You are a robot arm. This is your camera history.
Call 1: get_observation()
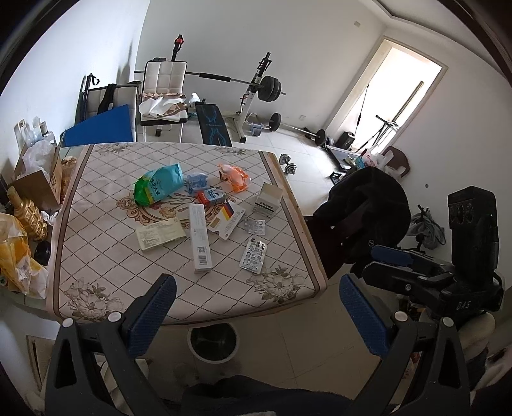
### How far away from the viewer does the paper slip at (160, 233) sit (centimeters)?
51.8 cm.

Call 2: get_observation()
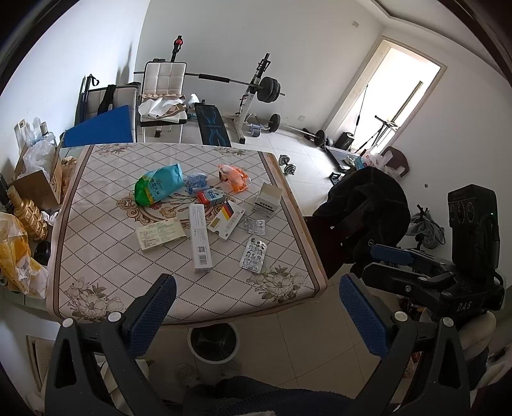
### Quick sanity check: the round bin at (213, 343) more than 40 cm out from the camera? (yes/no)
Yes.

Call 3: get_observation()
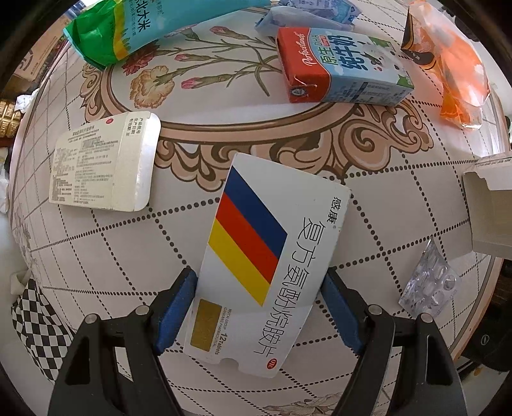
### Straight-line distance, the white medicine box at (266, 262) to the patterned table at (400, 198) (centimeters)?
12.3 cm.

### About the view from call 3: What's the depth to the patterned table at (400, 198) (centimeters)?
13.3 cm.

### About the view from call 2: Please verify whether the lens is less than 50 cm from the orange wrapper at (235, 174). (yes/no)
No.

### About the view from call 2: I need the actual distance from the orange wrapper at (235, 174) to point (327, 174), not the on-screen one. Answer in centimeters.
209.9 cm.

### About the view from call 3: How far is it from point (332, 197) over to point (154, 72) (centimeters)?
20.0 cm.

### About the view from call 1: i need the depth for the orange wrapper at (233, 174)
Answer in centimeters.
70.2 cm.

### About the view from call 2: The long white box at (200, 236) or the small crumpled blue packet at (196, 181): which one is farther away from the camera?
The small crumpled blue packet.

